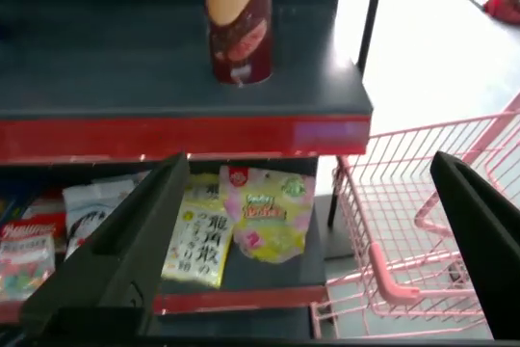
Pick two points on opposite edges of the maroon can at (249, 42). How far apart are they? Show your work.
Actual span ≈ 5.9 cm
Edges: (209, 42), (272, 42)
Span in pixels = 272 - 209 = 63 px
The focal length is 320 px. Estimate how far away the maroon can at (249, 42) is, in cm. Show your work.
Distance = focal length * actual span / span in pixels = 320 * 5.9 / 63 = 30.0 cm
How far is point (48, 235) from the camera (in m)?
0.63
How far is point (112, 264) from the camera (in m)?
0.07
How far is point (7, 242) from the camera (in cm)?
62.7
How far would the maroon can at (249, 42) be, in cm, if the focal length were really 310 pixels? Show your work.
Distance = focal length * actual span / span in pixels = 310 * 5.9 / 63 = 29.0 cm
